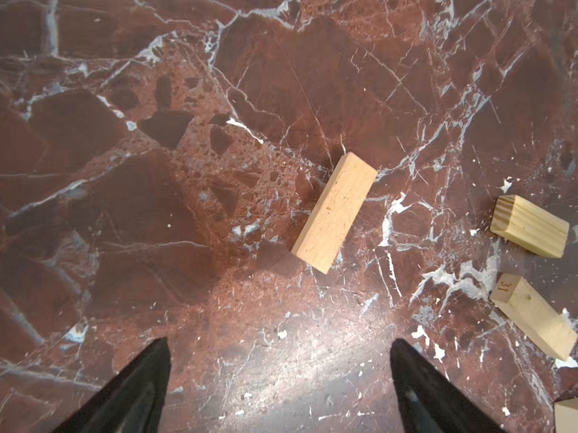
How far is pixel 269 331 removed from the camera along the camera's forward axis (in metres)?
0.166

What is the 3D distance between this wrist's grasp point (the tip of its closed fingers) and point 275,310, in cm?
7.4

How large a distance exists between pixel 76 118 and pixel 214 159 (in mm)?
83

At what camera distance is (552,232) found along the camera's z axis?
8.07 inches

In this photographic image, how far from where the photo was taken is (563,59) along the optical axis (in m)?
0.231

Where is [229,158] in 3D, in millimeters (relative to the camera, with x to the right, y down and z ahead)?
(-40, -37, 162)

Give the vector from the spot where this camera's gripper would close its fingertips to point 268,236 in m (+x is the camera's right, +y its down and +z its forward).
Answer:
(-0.011, -0.038, 0.073)

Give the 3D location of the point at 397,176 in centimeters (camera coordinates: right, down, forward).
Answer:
(8.3, -2.9, 19.0)

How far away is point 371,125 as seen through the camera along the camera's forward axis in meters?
0.186

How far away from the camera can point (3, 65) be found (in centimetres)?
13.5

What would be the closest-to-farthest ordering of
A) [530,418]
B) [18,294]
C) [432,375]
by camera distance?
1. [432,375]
2. [18,294]
3. [530,418]

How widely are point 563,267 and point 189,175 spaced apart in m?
0.328

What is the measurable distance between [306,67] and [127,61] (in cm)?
11.7

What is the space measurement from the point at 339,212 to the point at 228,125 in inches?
3.66

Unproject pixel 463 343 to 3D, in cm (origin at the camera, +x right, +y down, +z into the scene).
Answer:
(14.1, 9.6, 20.1)

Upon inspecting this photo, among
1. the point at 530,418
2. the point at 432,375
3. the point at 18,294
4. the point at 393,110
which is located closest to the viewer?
the point at 432,375

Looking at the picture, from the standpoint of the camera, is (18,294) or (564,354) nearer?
(18,294)

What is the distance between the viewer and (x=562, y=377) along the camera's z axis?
0.733ft

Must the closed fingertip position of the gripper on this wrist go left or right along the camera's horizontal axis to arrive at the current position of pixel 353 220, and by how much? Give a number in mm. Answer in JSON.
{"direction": "right", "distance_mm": 46}

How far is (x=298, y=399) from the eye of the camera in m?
0.169

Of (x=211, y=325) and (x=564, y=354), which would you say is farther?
(x=564, y=354)

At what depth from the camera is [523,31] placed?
0.725 feet

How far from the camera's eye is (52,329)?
0.138 meters

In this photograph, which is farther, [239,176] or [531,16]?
[531,16]

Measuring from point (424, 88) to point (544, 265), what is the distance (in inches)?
7.17

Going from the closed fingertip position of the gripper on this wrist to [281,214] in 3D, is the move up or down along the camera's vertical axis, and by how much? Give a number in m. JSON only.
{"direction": "up", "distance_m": 0.052}

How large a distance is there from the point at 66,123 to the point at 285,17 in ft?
0.514
